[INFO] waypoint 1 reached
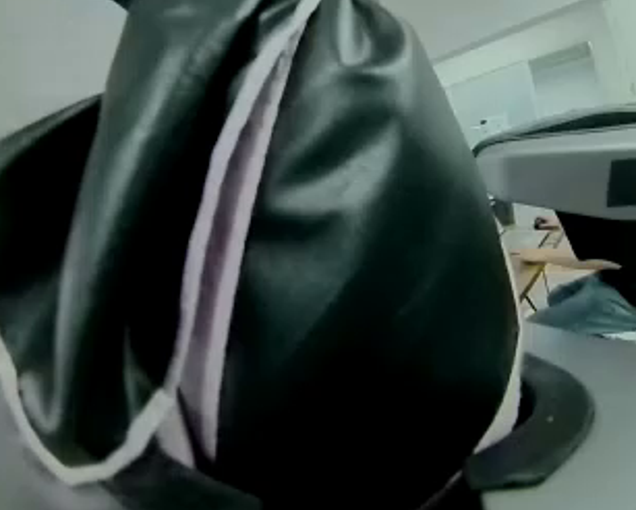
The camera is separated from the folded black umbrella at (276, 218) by 0.061 m.
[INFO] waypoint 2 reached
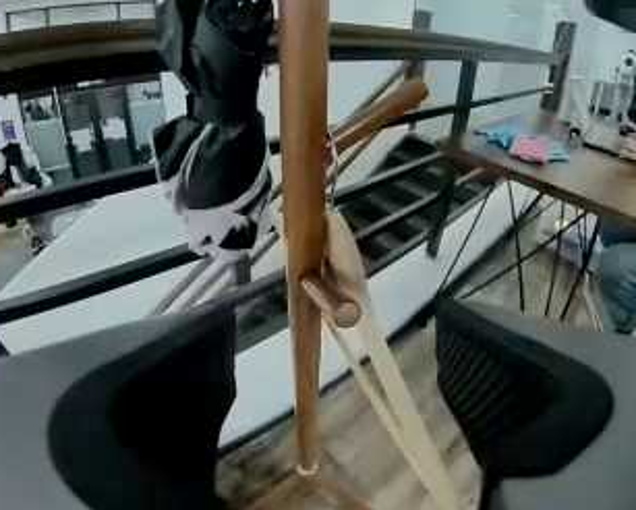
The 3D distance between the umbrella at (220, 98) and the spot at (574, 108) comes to 1.257 m.
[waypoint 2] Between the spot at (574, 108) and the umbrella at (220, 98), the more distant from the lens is the spot at (574, 108).
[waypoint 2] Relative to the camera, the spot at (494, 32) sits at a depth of 2.852 m.
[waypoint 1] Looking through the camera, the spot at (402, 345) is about 0.070 m away.
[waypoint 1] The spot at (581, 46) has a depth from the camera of 2.637 m.
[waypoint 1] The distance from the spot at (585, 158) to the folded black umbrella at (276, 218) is 0.112 m.
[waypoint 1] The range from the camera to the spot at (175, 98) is 0.056 m.
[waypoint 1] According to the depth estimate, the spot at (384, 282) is 0.066 m from the camera.
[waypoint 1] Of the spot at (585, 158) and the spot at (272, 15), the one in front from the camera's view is the spot at (272, 15).
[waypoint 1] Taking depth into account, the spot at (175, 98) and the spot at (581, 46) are 4.971 m apart.
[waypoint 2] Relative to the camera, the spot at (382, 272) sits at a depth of 1.231 m.
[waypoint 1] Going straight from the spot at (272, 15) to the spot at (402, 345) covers 0.082 m.
